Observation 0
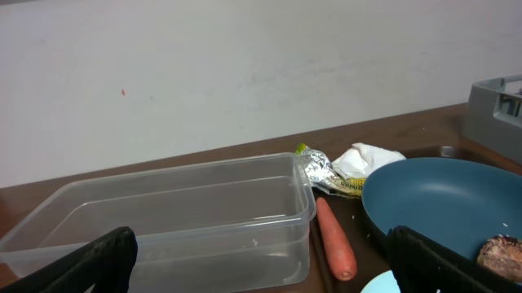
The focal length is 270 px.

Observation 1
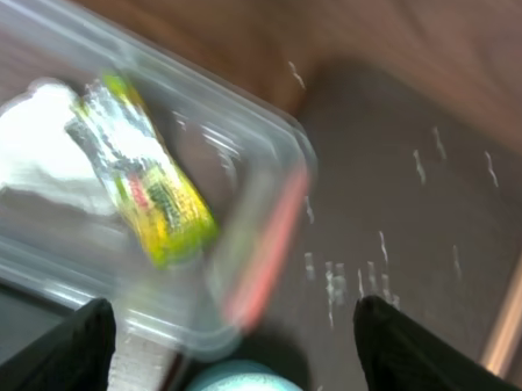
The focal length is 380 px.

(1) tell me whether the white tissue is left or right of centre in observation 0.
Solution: right
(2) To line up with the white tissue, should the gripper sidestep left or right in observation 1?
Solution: left
